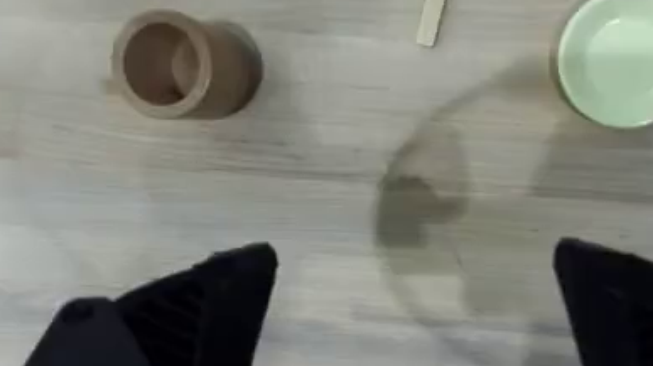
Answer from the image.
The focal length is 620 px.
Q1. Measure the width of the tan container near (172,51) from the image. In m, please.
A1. 0.05 m or so.

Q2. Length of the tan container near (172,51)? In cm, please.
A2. I make the tan container near (172,51) about 8 cm.

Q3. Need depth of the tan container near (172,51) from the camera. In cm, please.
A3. The depth is 37 cm.

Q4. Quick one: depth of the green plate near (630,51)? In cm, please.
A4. Its depth is about 36 cm.

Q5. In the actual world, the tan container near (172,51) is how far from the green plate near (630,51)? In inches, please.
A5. About 11 in apart.

